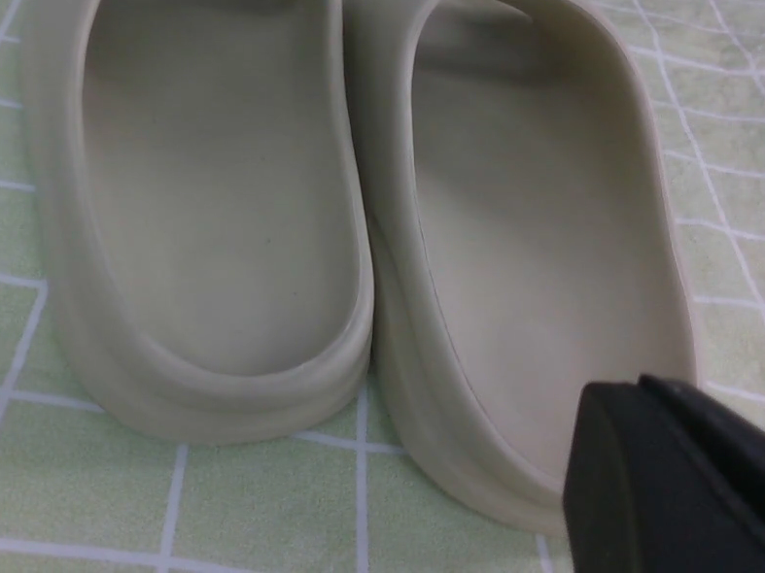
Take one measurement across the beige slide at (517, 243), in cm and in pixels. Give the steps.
Real span ≈ 9.4 cm
Opposite edges: (372, 259), (672, 228)
Apparent span = sqrt((672 - 372)^2 + (259 - 228)^2) = 302 px
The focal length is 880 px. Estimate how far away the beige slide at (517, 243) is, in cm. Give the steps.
Depth = focal length * real span / apparent span = 880 * 9.4 / 302 = 27.4 cm
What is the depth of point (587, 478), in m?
0.109
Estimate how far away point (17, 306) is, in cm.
25.4
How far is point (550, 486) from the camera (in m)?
0.213
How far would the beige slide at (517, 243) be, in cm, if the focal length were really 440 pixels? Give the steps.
Depth = focal length * real span / apparent span = 440 * 9.4 / 302 = 13.7 cm
